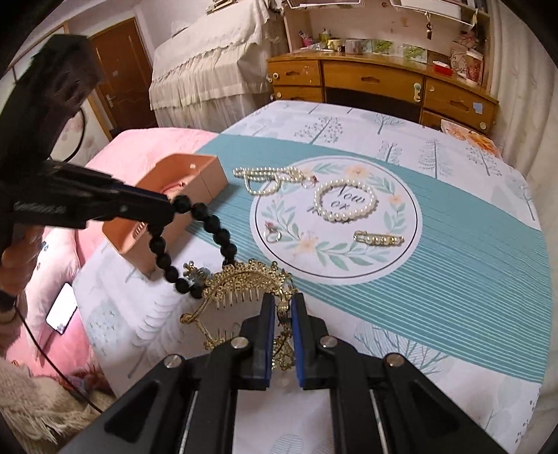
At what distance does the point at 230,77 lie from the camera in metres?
1.081

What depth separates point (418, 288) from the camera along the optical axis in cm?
16.3

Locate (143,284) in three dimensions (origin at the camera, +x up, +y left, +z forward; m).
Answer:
(-0.066, 0.165, 0.222)

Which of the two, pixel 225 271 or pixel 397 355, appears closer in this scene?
pixel 397 355

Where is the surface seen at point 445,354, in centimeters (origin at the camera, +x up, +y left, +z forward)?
(-10.3, -13.9, 11.7)

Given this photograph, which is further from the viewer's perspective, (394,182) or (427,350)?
(394,182)

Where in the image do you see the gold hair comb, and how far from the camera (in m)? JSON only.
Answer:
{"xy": [242, 282], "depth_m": 0.133}

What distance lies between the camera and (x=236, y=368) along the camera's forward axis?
66mm

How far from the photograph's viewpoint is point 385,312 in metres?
0.157

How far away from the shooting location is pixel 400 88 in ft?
2.296

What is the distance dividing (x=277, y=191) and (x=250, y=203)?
0.037m

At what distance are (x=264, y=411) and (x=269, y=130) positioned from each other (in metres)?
0.437

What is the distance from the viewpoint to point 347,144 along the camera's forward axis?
32.8 cm

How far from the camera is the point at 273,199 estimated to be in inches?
10.63

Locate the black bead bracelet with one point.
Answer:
(196, 236)

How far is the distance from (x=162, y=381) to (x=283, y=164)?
1.006ft

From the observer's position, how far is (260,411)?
122 mm

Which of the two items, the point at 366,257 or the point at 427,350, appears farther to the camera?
the point at 366,257

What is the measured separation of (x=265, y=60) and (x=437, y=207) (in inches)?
51.57
